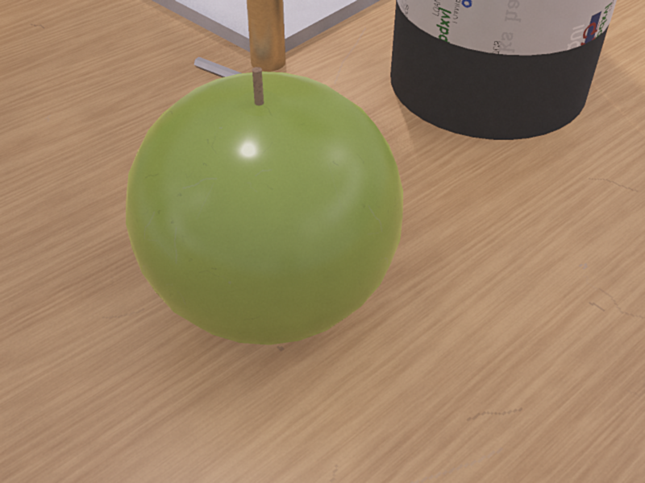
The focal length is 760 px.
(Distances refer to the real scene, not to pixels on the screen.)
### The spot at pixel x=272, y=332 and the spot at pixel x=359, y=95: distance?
roughly 0.159 m

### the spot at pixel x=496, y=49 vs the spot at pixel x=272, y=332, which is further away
the spot at pixel x=496, y=49

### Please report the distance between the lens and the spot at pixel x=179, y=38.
roughly 0.368 m

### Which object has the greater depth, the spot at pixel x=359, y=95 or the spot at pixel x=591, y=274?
the spot at pixel x=359, y=95

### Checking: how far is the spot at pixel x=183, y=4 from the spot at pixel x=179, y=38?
roughly 0.021 m

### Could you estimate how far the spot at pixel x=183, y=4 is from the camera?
roughly 0.377 m

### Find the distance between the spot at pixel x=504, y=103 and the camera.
roughly 0.299 m

